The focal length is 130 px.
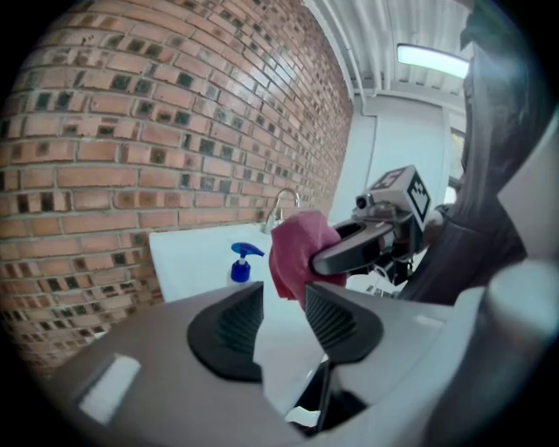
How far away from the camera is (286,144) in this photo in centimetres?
67.1

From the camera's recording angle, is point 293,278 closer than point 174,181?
Yes

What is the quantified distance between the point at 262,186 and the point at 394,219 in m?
0.585

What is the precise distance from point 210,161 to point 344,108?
5.695ft

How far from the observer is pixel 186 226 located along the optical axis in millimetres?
403

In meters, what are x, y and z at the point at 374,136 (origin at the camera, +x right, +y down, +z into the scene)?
(1.297, -1.191, 1.418)

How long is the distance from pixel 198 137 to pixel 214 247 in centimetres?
36.4

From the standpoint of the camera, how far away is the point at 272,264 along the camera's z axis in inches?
6.37

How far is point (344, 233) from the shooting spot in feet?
0.604

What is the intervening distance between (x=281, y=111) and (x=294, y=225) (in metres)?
0.695

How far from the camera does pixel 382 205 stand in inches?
5.80

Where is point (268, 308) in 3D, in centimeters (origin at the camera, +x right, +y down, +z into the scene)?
(-2.9, 20.2, 27.2)

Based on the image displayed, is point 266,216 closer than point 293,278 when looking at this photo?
No

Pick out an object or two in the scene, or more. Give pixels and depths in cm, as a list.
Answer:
- cloth (297, 254): 13.7 cm

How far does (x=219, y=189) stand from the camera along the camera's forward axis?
46.3 centimetres

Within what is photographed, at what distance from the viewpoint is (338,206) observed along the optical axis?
5.864 ft

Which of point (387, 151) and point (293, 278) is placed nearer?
point (293, 278)

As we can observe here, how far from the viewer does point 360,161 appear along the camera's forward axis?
1.571 meters
